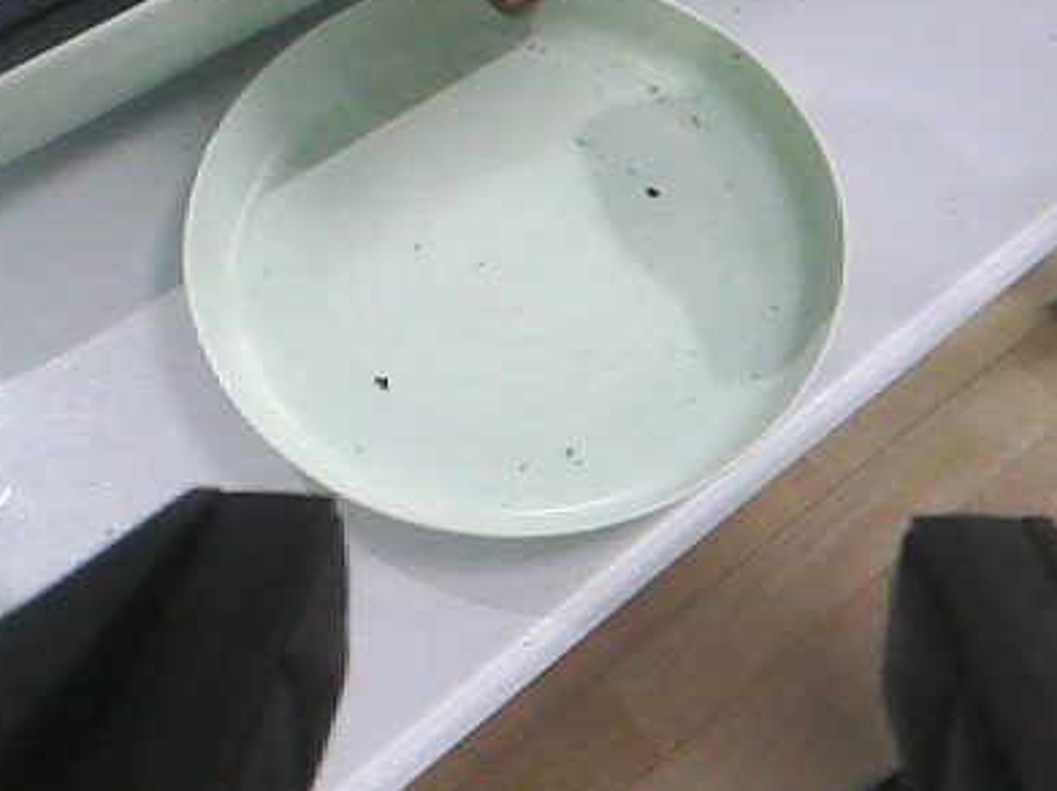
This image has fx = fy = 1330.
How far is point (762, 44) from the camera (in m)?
0.44
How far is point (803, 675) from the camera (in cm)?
110.3
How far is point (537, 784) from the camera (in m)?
1.05
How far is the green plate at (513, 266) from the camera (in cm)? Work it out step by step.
Physical size ≈ 18.4 cm
Edges: (185, 249), (843, 264)
Apparent size = √((843 − 185)² + (264 − 249)²) = 658 px
Distance = focal length × physical size ÷ apparent size = 1330 × 18.4 ÷ 658 = 37.2 cm
